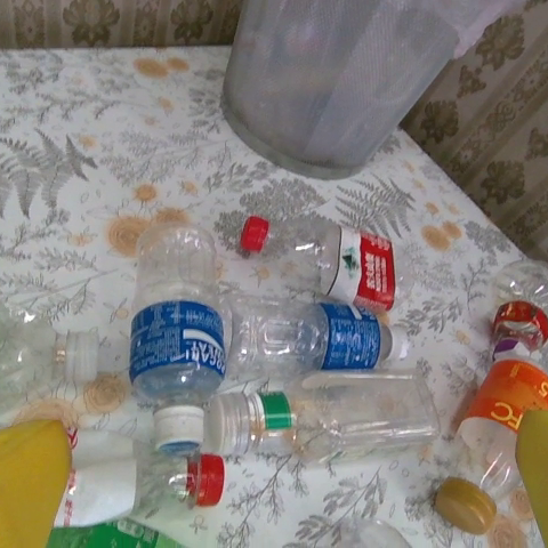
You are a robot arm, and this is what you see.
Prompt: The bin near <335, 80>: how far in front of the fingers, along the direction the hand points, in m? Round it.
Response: 0.40 m

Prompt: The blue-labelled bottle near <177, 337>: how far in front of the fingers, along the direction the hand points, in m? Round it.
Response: 0.17 m

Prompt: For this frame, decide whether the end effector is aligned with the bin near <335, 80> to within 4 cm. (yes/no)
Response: no

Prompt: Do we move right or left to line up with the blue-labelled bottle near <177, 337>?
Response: left

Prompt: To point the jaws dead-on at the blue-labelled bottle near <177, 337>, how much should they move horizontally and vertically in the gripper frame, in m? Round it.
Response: left by 0.07 m; down by 0.09 m

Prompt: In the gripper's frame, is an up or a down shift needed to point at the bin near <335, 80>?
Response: up

